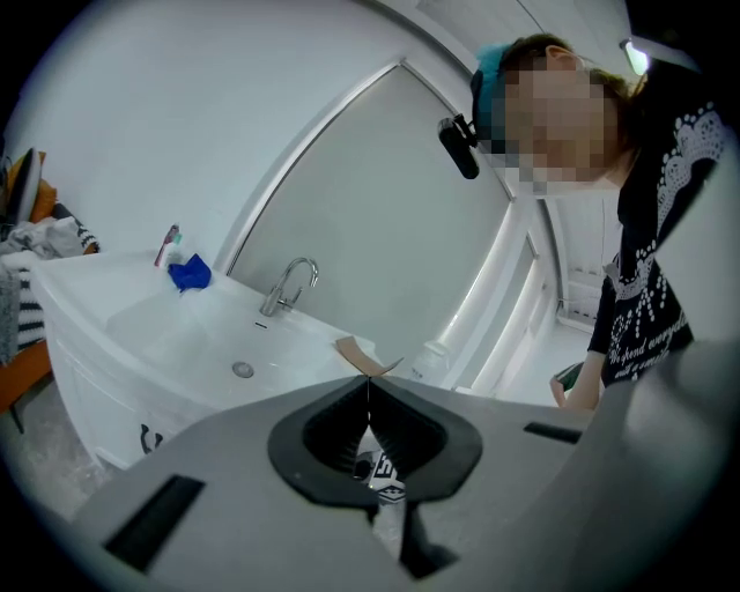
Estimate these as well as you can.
The range from the camera to the point at column 424, row 239 is 107.6 cm.
From the viewpoint of this photo, the point at column 361, row 179 is 82.7 cm away.
Looking through the camera, the point at column 459, row 311 is about 140.2 cm away.
From where the picture was taken, the point at column 276, row 347 is about 51.1 cm away.
Looking through the camera, the point at column 392, row 300 is about 109.3 cm away.
From the lens, the point at column 215, row 355 is about 36.2 cm away.
